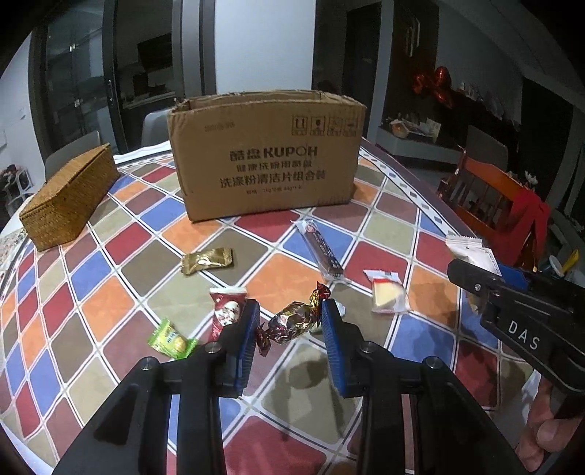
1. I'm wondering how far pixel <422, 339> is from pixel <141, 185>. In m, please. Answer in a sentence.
The 3D distance between pixel <141, 185> and pixel <422, 339> comes to 0.526m.
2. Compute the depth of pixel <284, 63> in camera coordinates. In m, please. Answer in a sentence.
In camera coordinates, pixel <284, 63> has a depth of 1.015m.
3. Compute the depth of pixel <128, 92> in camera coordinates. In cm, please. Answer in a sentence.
Pixel <128, 92> is at a depth of 220.0cm.
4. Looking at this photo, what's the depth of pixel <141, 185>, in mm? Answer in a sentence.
From where the picture was taken, pixel <141, 185> is about 377mm away.
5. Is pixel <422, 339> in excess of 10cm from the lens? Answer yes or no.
Yes.
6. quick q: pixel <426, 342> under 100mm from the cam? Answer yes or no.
No.
